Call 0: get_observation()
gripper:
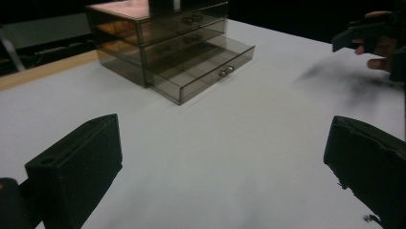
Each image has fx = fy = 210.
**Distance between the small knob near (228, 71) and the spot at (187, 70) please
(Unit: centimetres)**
7.8 cm.

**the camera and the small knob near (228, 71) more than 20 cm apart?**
Yes.

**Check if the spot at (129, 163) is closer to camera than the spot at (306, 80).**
Yes.

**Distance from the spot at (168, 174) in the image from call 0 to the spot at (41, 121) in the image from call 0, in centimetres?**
19.3 cm.

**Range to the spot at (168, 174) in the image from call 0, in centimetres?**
21.8 cm.

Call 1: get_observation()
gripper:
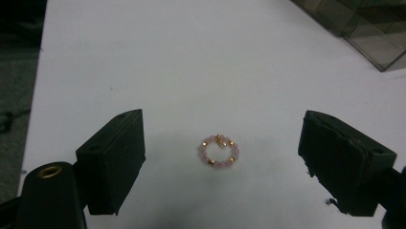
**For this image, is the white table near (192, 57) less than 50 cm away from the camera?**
Yes.

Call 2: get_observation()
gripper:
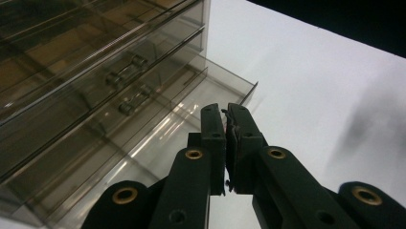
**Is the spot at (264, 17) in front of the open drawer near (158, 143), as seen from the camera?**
No.

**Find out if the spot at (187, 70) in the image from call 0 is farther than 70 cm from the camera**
No.

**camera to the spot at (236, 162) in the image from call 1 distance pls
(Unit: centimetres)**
15.0 cm.

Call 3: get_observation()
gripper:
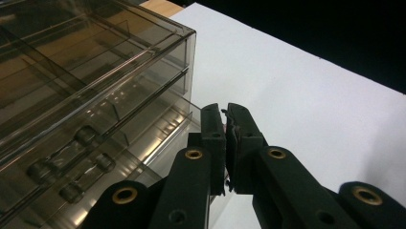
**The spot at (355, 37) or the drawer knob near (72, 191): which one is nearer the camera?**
The drawer knob near (72, 191).

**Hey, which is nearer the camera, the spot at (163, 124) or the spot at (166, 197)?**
The spot at (166, 197).

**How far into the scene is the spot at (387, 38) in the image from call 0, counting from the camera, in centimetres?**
34.3 cm.

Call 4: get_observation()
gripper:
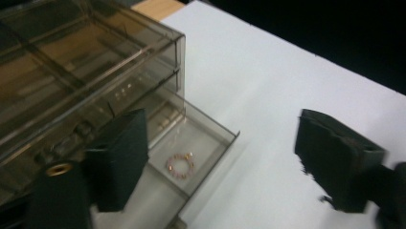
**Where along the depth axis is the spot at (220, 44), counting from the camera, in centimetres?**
33.8 cm.

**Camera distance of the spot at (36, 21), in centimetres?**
19.7 cm.

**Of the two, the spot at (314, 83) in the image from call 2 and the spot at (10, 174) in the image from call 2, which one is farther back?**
The spot at (314, 83) in the image from call 2.

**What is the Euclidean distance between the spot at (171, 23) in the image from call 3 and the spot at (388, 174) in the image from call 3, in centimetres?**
26.6 cm.

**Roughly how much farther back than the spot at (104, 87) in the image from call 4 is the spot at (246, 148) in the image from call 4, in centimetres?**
9.7 cm.

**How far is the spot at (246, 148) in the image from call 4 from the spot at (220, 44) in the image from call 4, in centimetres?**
18.6 cm.

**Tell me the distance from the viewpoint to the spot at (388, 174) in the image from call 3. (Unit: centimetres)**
22.0 cm.

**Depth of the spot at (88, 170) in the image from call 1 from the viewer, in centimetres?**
6.5 cm.

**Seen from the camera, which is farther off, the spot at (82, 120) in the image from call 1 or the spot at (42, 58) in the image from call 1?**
The spot at (42, 58) in the image from call 1.

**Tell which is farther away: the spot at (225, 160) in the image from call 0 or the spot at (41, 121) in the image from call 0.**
The spot at (41, 121) in the image from call 0.

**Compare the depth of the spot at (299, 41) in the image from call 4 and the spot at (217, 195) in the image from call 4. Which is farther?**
The spot at (299, 41) in the image from call 4.

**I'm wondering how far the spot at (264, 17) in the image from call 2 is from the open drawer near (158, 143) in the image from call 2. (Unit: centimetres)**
31.0 cm.

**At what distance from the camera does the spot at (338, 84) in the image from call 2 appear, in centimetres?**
28.9 cm.

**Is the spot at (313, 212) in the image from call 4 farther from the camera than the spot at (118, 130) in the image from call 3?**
Yes.

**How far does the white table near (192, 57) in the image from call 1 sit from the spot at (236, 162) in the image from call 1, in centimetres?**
12.1 cm.

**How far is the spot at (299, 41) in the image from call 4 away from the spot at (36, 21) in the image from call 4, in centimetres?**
43.4 cm.

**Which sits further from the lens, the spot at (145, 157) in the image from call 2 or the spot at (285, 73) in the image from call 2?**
The spot at (285, 73) in the image from call 2.

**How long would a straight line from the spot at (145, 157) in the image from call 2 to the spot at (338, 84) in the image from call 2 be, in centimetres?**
27.3 cm.

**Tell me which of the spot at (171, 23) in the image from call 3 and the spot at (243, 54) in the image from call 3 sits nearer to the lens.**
The spot at (171, 23) in the image from call 3.

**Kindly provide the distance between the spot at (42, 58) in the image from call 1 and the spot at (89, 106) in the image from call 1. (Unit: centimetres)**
8.1 cm.

